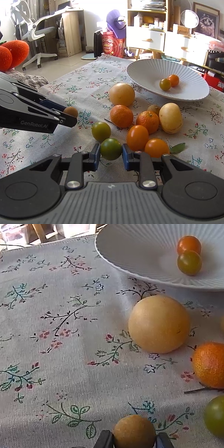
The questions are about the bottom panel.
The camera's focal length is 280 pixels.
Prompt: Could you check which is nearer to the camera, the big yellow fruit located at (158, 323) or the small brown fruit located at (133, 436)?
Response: The small brown fruit is in front.

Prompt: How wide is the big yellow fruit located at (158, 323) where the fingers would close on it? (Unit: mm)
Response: Best guess: 50 mm.

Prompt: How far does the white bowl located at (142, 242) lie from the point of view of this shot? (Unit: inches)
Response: 12.7 in from the camera.

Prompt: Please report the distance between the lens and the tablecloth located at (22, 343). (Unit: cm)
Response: Depth: 23.6 cm.

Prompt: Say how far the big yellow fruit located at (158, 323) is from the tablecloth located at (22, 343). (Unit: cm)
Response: Estimated: 12.2 cm.

